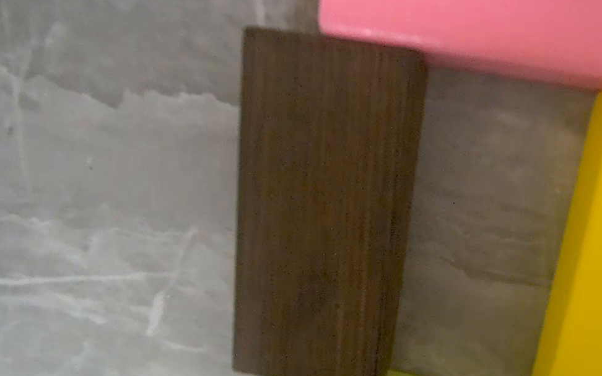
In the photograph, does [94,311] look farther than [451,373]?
Yes

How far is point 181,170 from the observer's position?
9.3 cm

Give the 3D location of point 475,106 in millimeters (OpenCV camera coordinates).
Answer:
(30, -13, 69)

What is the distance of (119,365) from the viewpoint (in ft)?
0.338

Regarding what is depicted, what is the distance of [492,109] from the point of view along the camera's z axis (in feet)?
0.223

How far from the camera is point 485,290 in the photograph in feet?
0.230

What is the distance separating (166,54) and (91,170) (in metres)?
0.027

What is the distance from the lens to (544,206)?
65 mm

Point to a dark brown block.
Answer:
[326, 209]

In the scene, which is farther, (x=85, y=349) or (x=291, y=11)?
(x=85, y=349)

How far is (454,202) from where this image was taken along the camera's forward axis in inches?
2.81

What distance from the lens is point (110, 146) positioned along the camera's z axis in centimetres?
9.7

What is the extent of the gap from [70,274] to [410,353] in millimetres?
74

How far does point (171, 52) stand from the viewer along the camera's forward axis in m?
0.091

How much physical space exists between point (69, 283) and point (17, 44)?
4.4 centimetres

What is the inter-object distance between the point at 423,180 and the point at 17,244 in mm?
87

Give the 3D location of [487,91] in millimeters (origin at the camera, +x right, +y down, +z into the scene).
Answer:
(32, -16, 68)
